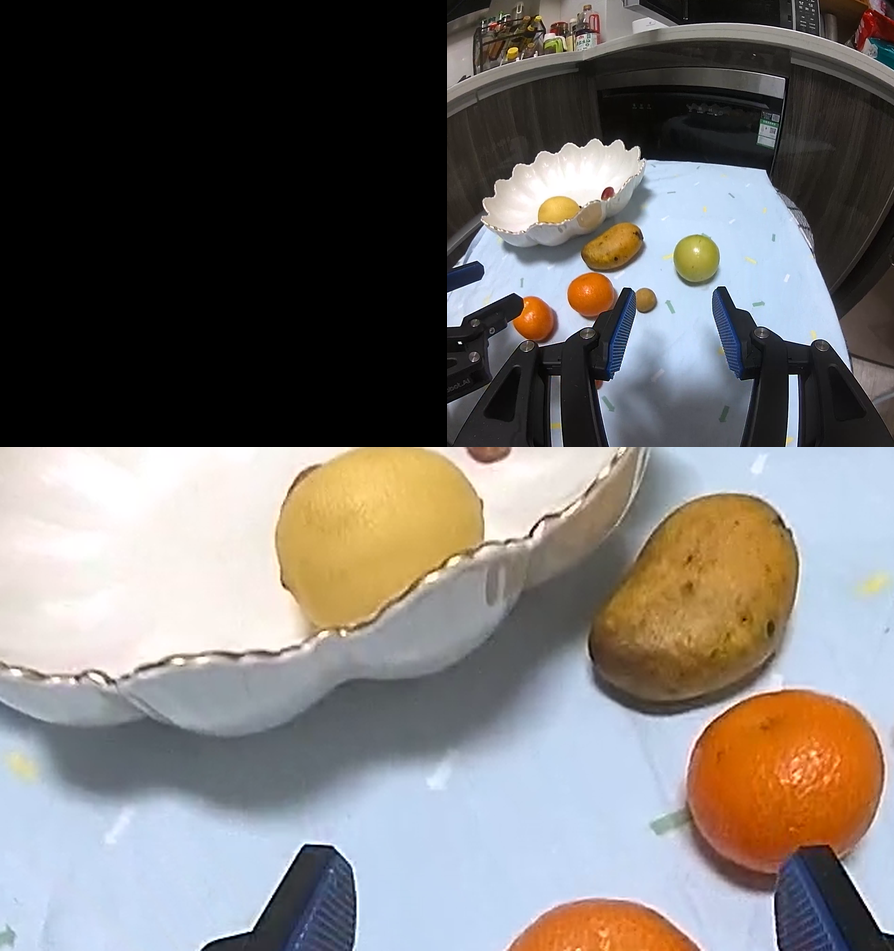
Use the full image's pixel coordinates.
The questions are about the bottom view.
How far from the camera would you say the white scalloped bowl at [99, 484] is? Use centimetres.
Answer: Maybe 30.3 centimetres.
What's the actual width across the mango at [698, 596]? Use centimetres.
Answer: 4.8 centimetres
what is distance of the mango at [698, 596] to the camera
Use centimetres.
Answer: 22.4 centimetres from the camera.
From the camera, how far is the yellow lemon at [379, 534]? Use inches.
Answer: That's 8.4 inches.
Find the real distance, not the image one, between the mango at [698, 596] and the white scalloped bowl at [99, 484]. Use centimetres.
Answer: Looks like 24.7 centimetres.
